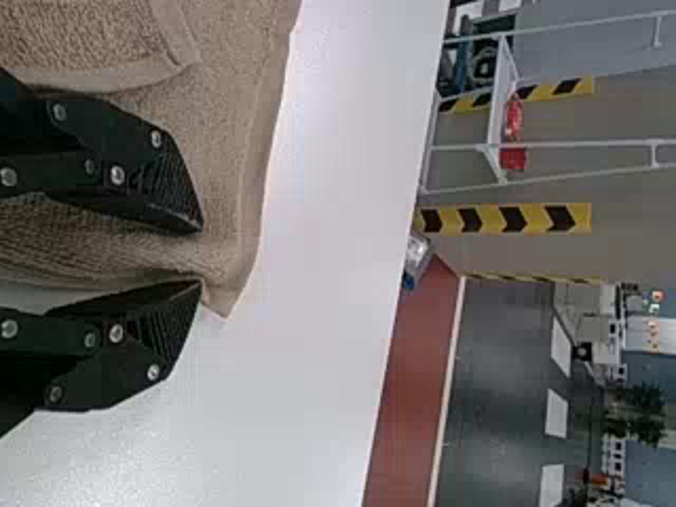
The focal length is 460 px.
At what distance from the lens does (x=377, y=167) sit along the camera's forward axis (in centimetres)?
36.5

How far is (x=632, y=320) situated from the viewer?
12775mm

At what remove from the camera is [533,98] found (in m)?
2.076

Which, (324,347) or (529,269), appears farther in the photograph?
(529,269)

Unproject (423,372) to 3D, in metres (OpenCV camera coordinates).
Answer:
(0.479, 0.666, 2.548)

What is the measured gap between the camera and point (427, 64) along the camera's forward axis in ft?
1.440

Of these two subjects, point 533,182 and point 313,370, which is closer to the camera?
point 313,370

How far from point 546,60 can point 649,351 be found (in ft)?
44.859

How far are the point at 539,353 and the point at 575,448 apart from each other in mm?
4139

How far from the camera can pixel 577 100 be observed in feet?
6.427

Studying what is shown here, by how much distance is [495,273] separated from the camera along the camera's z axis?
2.601 meters

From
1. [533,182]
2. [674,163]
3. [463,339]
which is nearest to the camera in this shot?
[674,163]

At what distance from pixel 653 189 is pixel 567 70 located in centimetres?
72.3

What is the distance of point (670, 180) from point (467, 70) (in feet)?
3.672

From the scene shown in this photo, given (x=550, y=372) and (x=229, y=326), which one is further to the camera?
(x=550, y=372)

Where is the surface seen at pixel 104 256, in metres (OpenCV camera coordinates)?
(-0.096, 0.001, 0.192)

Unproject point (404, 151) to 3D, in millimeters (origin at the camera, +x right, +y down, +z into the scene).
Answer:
(59, -90, 402)

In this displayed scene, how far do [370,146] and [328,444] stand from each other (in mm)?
221

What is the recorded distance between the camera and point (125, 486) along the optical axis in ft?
0.652

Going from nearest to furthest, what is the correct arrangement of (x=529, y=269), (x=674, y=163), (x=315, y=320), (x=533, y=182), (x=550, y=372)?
(x=315, y=320) → (x=674, y=163) → (x=533, y=182) → (x=529, y=269) → (x=550, y=372)

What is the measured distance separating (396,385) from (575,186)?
4.038 feet

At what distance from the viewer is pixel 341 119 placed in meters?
0.326

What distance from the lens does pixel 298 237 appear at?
29.0 cm
